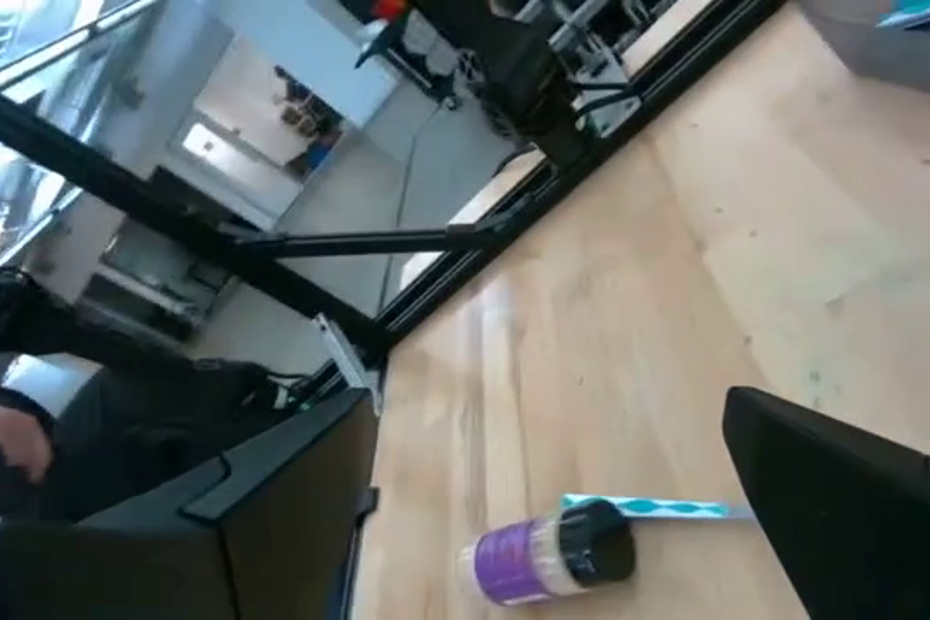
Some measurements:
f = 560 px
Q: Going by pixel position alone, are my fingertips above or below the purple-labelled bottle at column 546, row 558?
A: Above.
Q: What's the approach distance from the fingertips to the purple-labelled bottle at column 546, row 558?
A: 0.150 m.
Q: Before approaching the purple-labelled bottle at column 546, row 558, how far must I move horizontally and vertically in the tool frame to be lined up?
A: 0.019 m to the right and 0.184 m down.
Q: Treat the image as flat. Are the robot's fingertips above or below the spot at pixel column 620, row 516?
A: Above.
